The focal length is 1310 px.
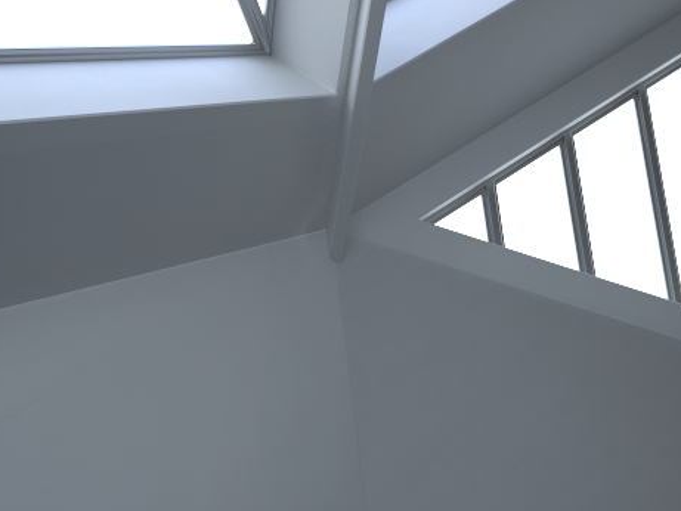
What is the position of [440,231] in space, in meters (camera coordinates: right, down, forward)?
(1.31, -0.31, 17.14)

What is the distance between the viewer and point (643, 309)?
17.5 m

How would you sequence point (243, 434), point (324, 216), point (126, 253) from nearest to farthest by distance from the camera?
point (126, 253)
point (243, 434)
point (324, 216)

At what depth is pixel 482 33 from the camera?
16247 millimetres

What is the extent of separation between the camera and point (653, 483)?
1684 cm

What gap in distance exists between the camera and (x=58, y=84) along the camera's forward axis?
39.2 ft

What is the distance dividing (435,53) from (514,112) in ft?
7.76

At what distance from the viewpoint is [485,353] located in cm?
1679

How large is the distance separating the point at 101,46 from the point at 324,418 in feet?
17.1

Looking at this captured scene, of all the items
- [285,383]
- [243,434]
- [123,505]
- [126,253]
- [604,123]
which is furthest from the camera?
[604,123]

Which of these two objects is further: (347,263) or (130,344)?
(347,263)

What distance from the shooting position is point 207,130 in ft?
43.4

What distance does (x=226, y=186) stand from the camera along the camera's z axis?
1412 centimetres

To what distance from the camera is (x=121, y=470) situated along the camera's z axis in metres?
12.4

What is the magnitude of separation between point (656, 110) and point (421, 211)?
14.4ft

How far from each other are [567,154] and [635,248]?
1640 millimetres

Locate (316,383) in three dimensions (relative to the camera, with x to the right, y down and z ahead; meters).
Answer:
(-0.28, 1.53, 15.62)

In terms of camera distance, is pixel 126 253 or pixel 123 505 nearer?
pixel 123 505

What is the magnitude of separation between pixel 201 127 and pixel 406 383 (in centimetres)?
489

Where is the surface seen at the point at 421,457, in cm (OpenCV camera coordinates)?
(101, 251, 1618)

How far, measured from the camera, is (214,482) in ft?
44.4

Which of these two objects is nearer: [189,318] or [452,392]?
[189,318]

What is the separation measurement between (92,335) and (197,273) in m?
1.94
